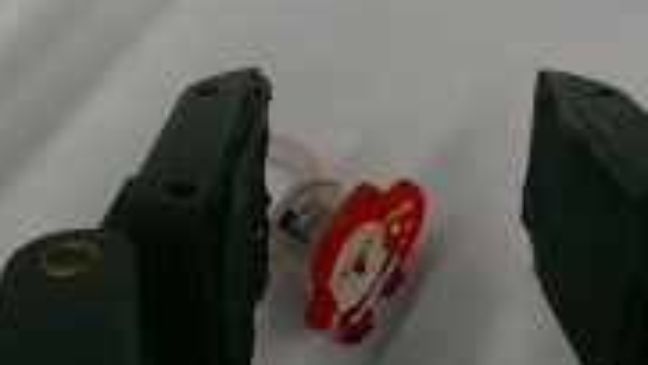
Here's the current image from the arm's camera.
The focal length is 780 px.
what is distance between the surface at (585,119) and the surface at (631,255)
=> 1.8 cm
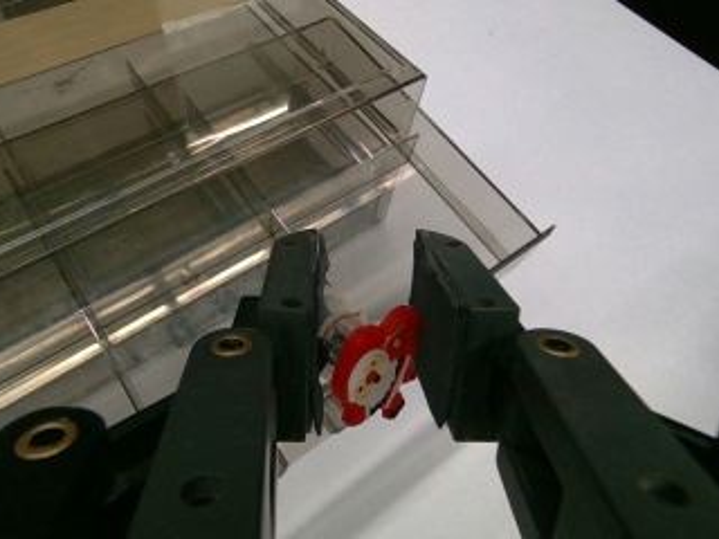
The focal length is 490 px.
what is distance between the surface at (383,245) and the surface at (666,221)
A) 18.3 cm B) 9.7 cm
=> A) 18.3 cm
